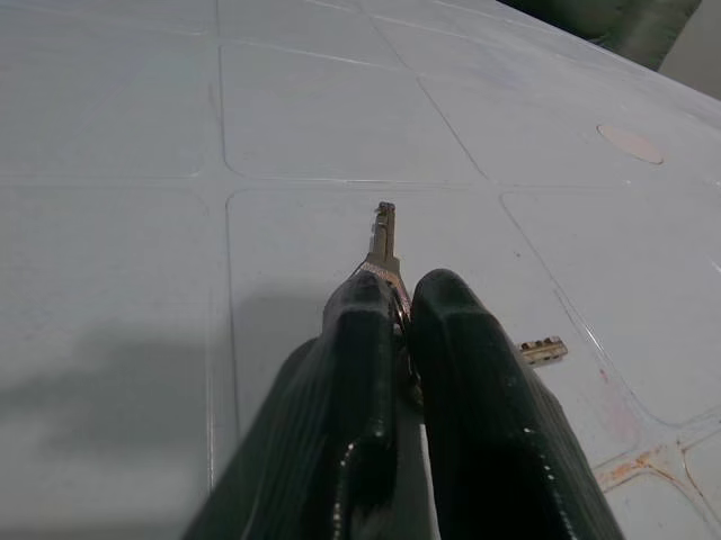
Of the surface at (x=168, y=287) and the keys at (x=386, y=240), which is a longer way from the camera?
the keys at (x=386, y=240)

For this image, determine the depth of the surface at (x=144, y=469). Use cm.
7.8 centimeters

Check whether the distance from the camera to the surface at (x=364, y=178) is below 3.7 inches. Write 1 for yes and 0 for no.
0

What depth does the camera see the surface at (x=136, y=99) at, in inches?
6.2 inches

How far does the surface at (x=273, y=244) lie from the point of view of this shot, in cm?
12.6 centimeters

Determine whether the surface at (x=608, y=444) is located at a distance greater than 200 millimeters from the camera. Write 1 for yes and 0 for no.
0

